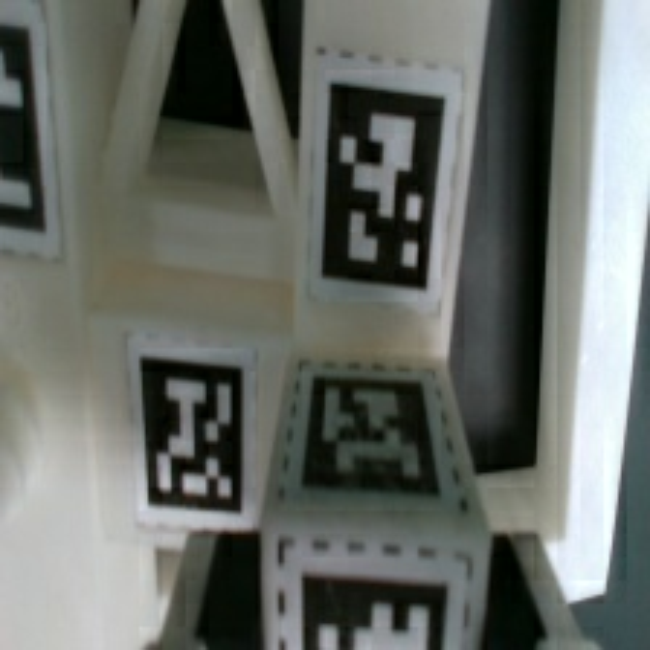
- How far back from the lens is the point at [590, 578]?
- About 0.189 metres.
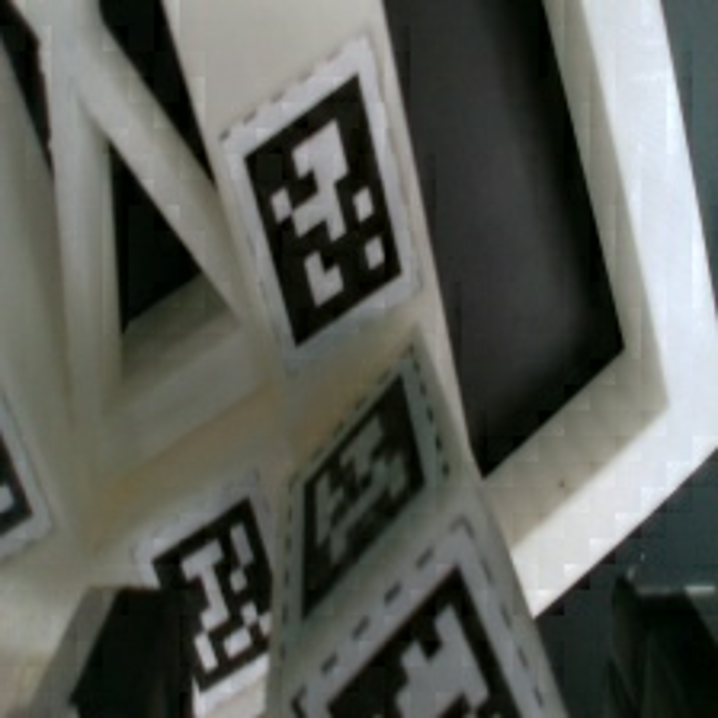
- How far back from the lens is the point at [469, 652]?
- About 0.060 metres.
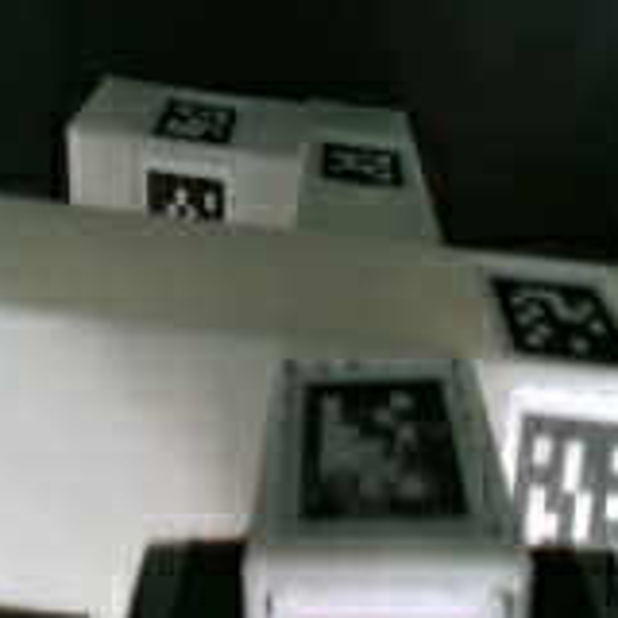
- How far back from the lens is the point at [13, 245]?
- About 0.109 metres.
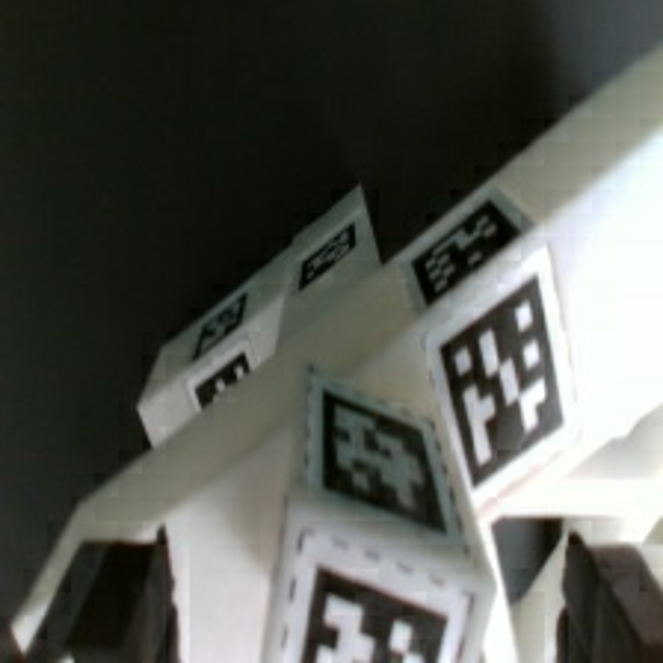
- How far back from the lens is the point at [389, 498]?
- About 0.072 metres.
